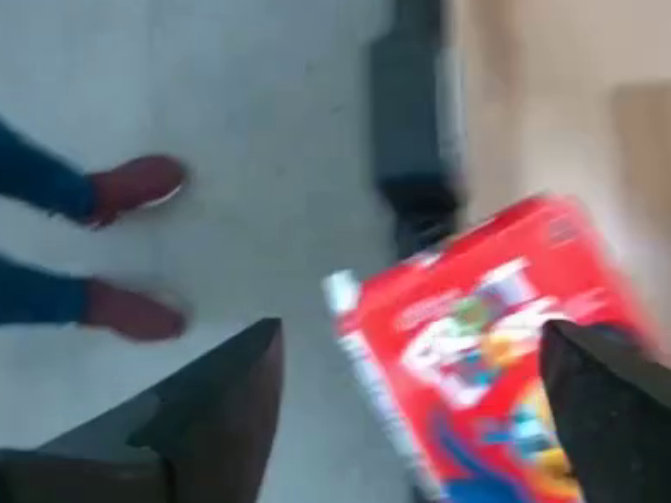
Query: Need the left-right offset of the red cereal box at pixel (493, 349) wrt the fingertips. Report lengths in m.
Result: right 0.021 meters
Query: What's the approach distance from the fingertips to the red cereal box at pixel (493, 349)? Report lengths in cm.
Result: 2.4 centimeters
